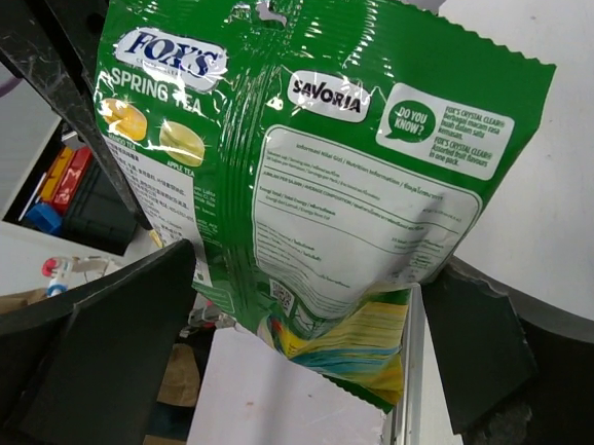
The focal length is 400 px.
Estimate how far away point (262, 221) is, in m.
0.122
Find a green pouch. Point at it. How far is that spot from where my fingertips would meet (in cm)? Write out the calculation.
Where the fingertips would meet: pixel (305, 249), depth ≈ 14.9 cm
Green pouch: pixel (328, 137), depth ≈ 10.0 cm
Forward = object depth - fingertip depth = 10.0 - 14.9 = -4.9 cm
Right of the fingertips ≈ 0.8 cm
Down from the fingertips ≈ -3.3 cm
Total distance = √(forward² + right² + down²) = √((-4.9)² + 0.8² + (-3.3)²) = 6.0 cm
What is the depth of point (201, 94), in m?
0.111
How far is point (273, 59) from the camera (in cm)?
10.3
